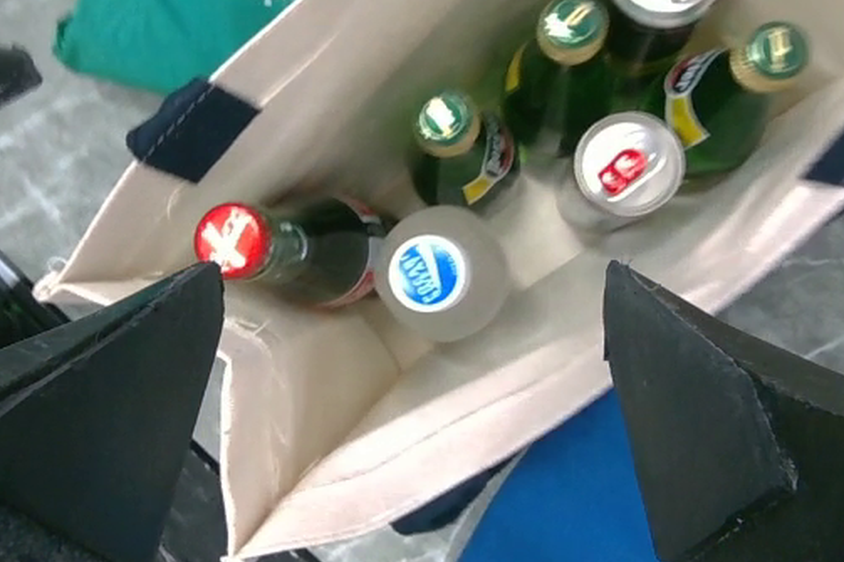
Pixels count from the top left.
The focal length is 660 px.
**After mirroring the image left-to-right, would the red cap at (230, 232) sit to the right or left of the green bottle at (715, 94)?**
right

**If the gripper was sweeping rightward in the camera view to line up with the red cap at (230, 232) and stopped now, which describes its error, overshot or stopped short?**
overshot

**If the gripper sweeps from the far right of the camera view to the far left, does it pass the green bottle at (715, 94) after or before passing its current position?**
before

